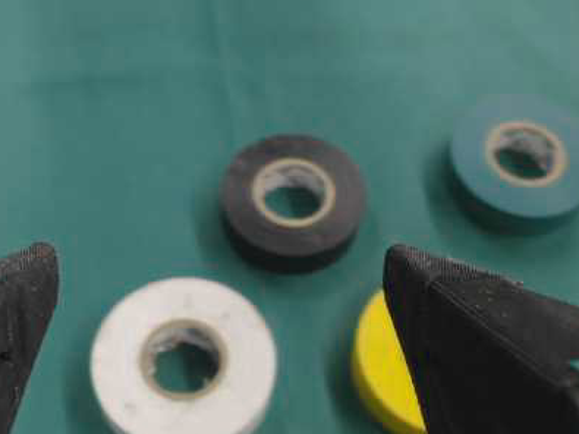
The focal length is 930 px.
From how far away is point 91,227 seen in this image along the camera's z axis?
43.8 cm

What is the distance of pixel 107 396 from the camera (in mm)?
376

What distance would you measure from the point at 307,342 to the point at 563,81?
0.693 ft

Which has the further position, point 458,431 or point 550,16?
point 550,16

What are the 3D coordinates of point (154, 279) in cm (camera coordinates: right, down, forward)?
(-6.2, 2.9, 42.6)

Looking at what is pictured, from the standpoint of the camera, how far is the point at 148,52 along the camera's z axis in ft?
1.64

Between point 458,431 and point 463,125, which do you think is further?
point 463,125

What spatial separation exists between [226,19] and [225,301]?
18.4cm

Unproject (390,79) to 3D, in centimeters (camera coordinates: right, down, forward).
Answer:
(5.4, -7.3, 50.4)

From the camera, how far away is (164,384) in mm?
397

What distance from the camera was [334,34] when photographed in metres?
0.52

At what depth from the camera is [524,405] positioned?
4.37 inches

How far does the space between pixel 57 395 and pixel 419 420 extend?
15.2 centimetres

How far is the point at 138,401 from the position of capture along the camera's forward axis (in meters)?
0.38

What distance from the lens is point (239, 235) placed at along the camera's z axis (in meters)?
0.42

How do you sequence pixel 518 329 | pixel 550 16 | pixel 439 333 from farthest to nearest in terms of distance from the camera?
pixel 550 16 > pixel 439 333 > pixel 518 329

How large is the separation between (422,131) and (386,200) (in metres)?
0.05

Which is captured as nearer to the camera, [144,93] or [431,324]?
[431,324]

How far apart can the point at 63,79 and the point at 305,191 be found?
0.465 feet

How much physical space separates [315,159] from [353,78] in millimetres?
74

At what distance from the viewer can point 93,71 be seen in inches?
19.22

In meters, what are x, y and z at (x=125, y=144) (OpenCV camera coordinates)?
(-0.082, -0.037, 0.465)

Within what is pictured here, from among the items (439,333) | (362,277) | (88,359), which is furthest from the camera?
(362,277)
